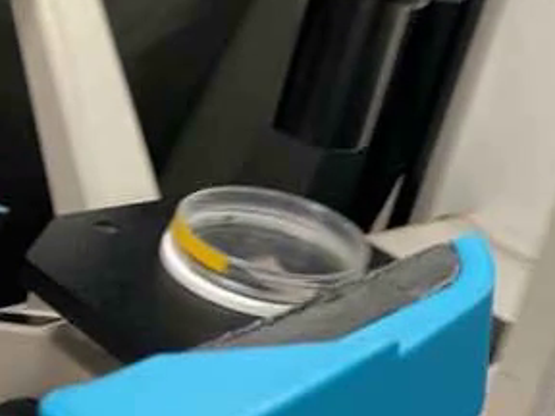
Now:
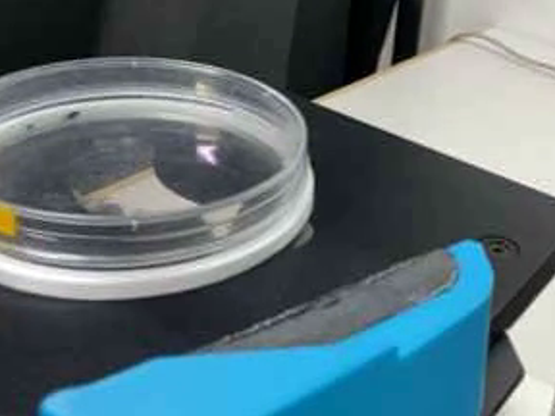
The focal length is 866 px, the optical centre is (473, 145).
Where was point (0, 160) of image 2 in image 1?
[210, 230]
